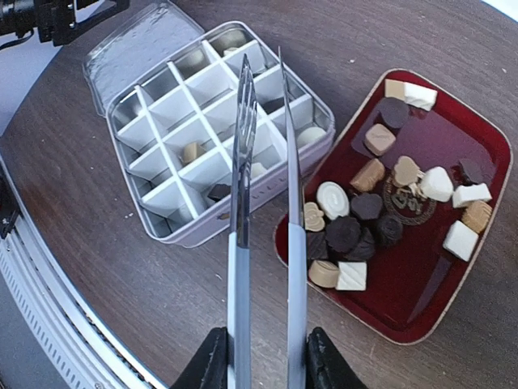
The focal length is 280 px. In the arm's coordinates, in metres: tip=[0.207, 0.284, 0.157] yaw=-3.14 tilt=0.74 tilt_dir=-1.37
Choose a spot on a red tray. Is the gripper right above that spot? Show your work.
Red tray: at (416, 279)
Going straight down, the gripper lands at: (266, 339)
Error right in the image: about 0.111 m
Error up in the image: about 0.013 m
Image right, in the arm's axes = (cos(yaw), sin(yaw)) = (cos(-3.14), sin(-3.14)) = (-1.000, -0.002)
Image up, in the arm's axes = (-sin(yaw), cos(yaw)) = (0.002, -1.000)
Move = error right * image right + error up * image up = 0.111 * (-1.000, -0.002) + 0.013 * (0.002, -1.000) = (-0.111, -0.013) m
New position = tip + move = (0.207, 0.284) + (-0.111, -0.013) = (0.096, 0.271) m
Distance to move = sqrt((-0.111)^2 + (-0.013)^2) = 0.112 m
Lined up (within 0.02 m)? 0.112 >= 0.02, so no
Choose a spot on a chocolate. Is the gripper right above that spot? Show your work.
Chocolate: at (367, 204)
Going straight down, the gripper lands at: (266, 339)
Error right in the image: about 0.066 m
Error up in the image: about 0.081 m
Image right, in the arm's axes = (cos(yaw), sin(yaw)) = (cos(-3.14), sin(-3.14)) = (-1.000, -0.002)
Image up, in the arm's axes = (-sin(yaw), cos(yaw)) = (0.002, -1.000)
Move = error right * image right + error up * image up = 0.066 * (-1.000, -0.002) + 0.081 * (0.002, -1.000) = (-0.066, -0.081) m
New position = tip + move = (0.207, 0.284) + (-0.066, -0.081) = (0.141, 0.203) m
Distance to move = sqrt((-0.066)^2 + (-0.081)^2) = 0.104 m
Lined up (within 0.02 m)? 0.104 >= 0.02, so no
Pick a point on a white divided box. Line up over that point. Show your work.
White divided box: at (182, 104)
Going straight down, the gripper lands at: (266, 339)
Error right in the image: about -0.103 m
Error up in the image: about 0.191 m
Image right, in the arm's axes = (cos(yaw), sin(yaw)) = (cos(-3.14), sin(-3.14)) = (-1.000, -0.002)
Image up, in the arm's axes = (-sin(yaw), cos(yaw)) = (0.002, -1.000)
Move = error right * image right + error up * image up = -0.103 * (-1.000, -0.002) + 0.191 * (0.002, -1.000) = (0.103, -0.191) m
New position = tip + move = (0.207, 0.284) + (0.103, -0.191) = (0.310, 0.093) m
Distance to move = sqrt(0.103^2 + (-0.191)^2) = 0.217 m
Lined up before the move (within 0.02 m)? 0.217 >= 0.02, so no
